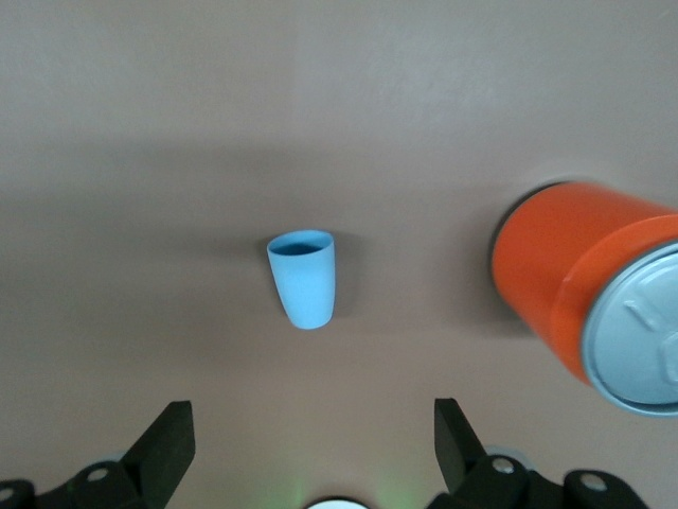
Operator: For a 1 in opening, is the small light-blue tapered cup at [303, 279] narrow enough?
Robot: No.
Operator: What's the physical length of the small light-blue tapered cup at [303, 279] (inches)?
Robot: 4.8
Operator: dist the grey metal lid at [600, 309] to the small light-blue tapered cup at [303, 279] (inches)?
Robot: 11.3
Operator: For my depth test, please say which of the grey metal lid at [600, 309] and the small light-blue tapered cup at [303, 279] is the farther object.
Robot: small light-blue tapered cup
